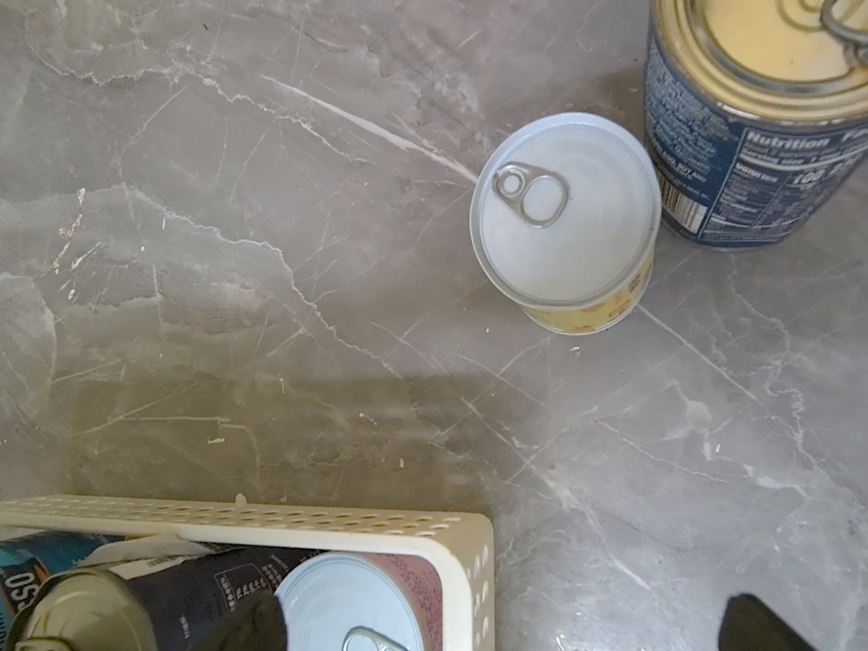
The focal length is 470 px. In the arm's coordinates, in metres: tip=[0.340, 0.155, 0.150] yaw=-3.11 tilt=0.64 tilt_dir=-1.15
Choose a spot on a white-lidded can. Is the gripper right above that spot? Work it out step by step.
White-lidded can: at (565, 203)
Going straight down, the gripper lands at: (571, 497)
Gap right in the picture ≈ 0.005 m
Gap up in the picture ≈ 0.118 m
Picture right, in the arm's axes = (cos(yaw), sin(yaw)) = (cos(-3.11), sin(-3.11)) = (-1.000, -0.032)
Picture up, in the arm's axes = (-sin(yaw), cos(yaw)) = (0.032, -1.000)
Move = gap right · picture right + gap up · picture up = 0.005 · (-1.000, -0.032) + 0.118 · (0.032, -1.000) = (-0.001, -0.118) m
Target = tip + move = (0.340, 0.155) + (-0.001, -0.118) = (0.339, 0.037) m
Length of the move = √((-0.001)² + (-0.118)²) = 0.118 m
Lined up (within 0.02 m)? 0.118 ≥ 0.02, so no
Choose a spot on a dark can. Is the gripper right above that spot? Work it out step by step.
Dark can: at (805, 35)
Going straight down, the gripper lands at: (571, 497)
Gap right in the picture ≈ 0.075 m
Gap up in the picture ≈ 0.135 m
Picture right, in the arm's axes = (cos(yaw), sin(yaw)) = (cos(-3.11), sin(-3.11)) = (-1.000, -0.032)
Picture up, in the arm's axes = (-sin(yaw), cos(yaw)) = (0.032, -1.000)
Move = gap right · picture right + gap up · picture up = 0.075 · (-1.000, -0.032) + 0.135 · (0.032, -1.000) = (-0.071, -0.137) m
Target = tip + move = (0.340, 0.155) + (-0.071, -0.137) = (0.269, 0.018) m
Length of the move = √((-0.071)² + (-0.137)²) = 0.154 m
Lined up (within 0.02 m)? 0.154 ≥ 0.02, so no
